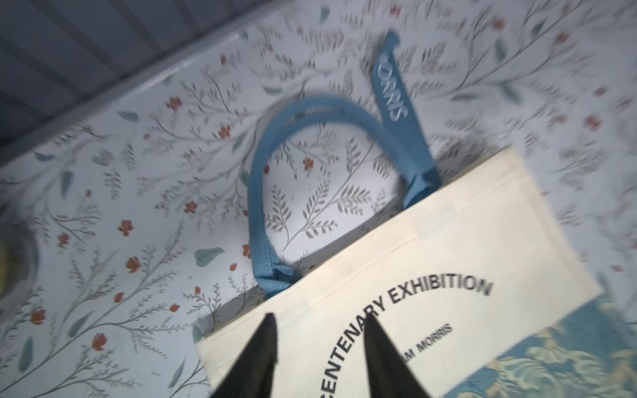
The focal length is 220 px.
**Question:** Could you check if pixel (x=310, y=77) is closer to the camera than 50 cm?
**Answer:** Yes.

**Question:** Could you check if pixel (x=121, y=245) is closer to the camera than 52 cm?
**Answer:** Yes.

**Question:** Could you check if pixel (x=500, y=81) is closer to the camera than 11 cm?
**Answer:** No.

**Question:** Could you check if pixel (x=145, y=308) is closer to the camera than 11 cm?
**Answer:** No.

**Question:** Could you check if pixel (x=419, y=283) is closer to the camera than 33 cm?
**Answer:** Yes.

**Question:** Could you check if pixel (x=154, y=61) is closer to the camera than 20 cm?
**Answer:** No.

